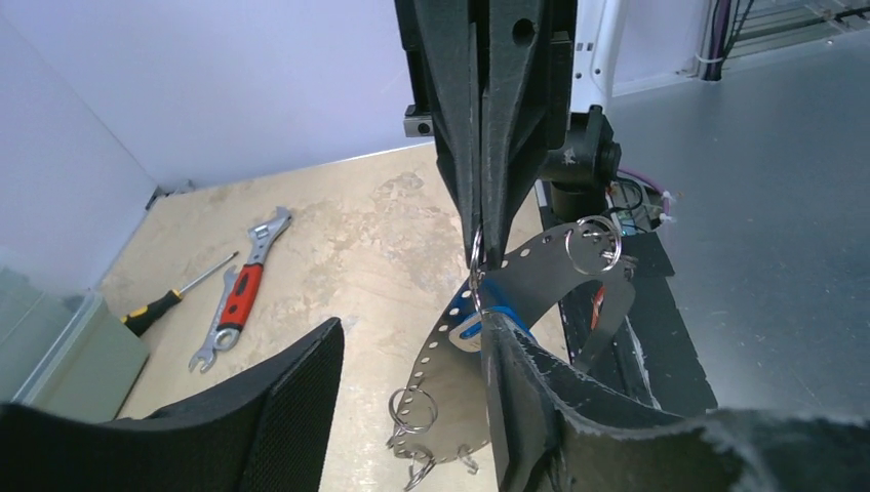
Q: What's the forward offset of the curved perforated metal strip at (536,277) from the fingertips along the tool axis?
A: 2.6 centimetres
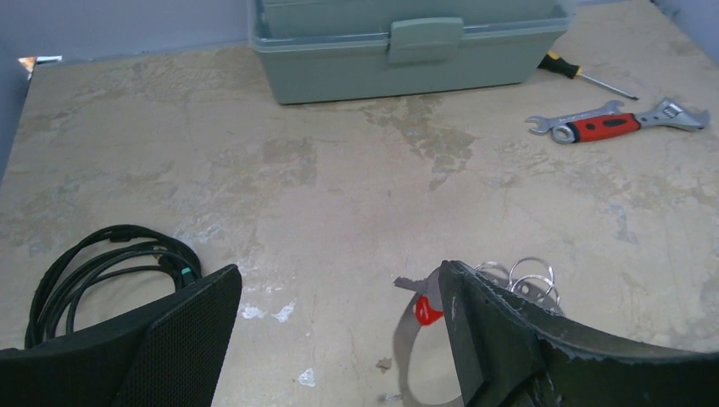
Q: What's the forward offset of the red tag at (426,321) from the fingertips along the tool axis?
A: 8.6 centimetres
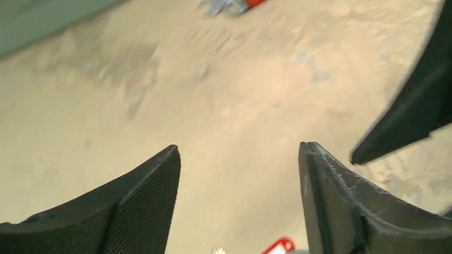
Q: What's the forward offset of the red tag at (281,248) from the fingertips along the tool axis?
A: 3.4 centimetres
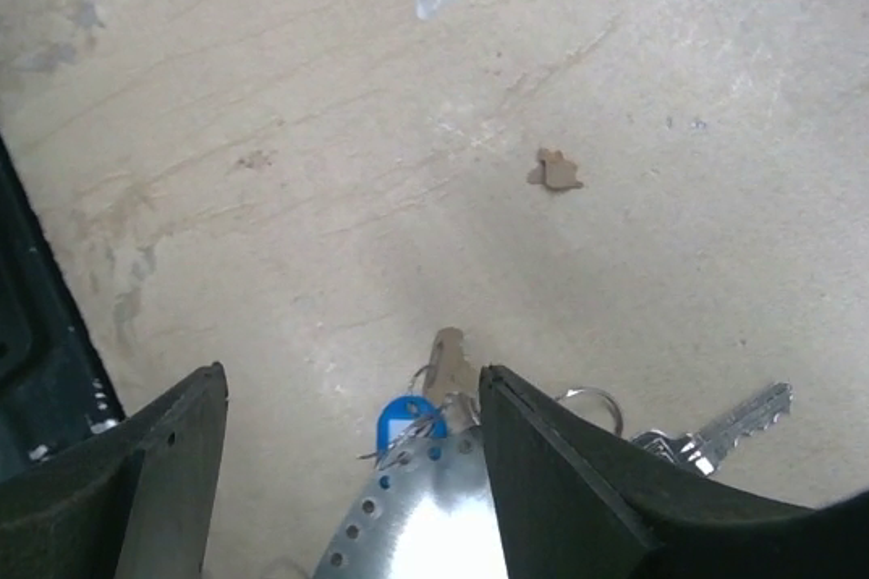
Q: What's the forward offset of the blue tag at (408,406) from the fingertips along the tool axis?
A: 4.5 centimetres
